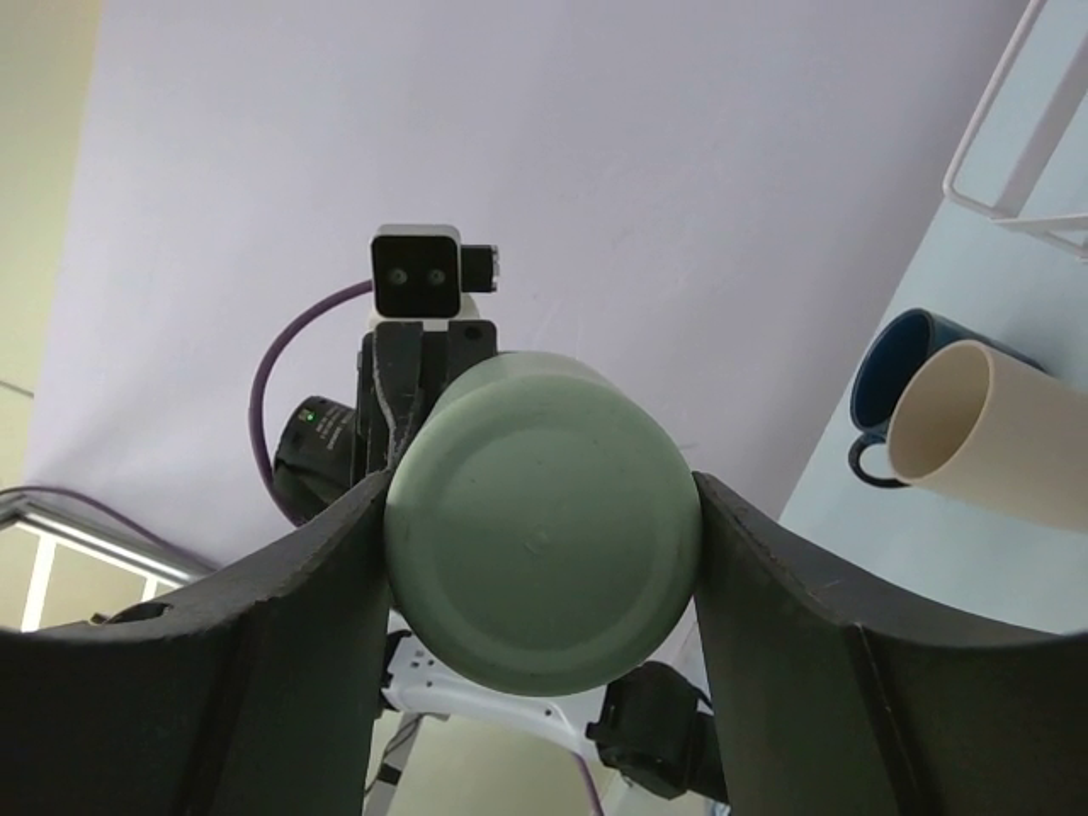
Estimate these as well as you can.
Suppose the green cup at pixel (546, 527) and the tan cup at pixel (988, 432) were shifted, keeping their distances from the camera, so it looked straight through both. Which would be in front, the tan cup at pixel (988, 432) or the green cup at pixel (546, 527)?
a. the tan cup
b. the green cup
b
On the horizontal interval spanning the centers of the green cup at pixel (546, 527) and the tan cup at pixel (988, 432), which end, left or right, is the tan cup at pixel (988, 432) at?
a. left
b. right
b
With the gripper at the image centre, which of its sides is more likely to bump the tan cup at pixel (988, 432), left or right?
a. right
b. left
a
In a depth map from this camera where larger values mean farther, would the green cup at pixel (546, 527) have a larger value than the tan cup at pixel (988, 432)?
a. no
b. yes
a
